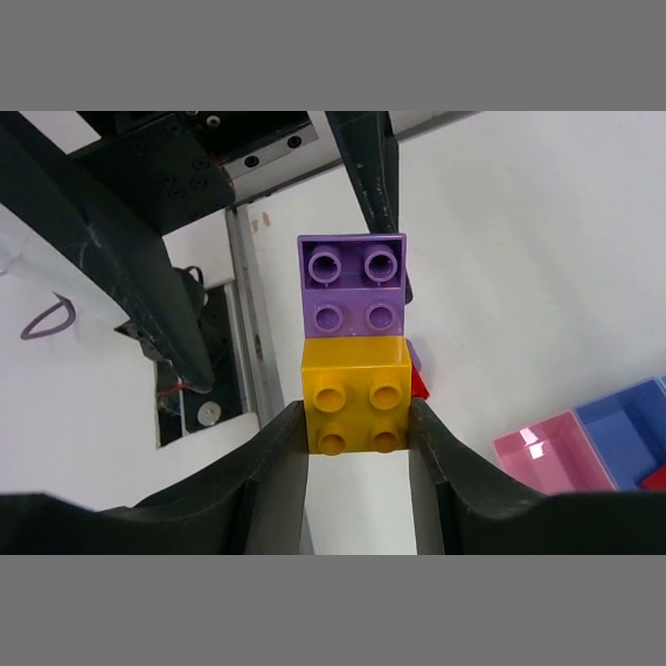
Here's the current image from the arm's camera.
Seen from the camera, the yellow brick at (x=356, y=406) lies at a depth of 13.5cm.
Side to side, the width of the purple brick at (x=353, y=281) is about 3.1cm.
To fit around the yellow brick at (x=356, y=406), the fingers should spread 3.1cm.
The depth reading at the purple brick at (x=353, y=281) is 14.1cm.
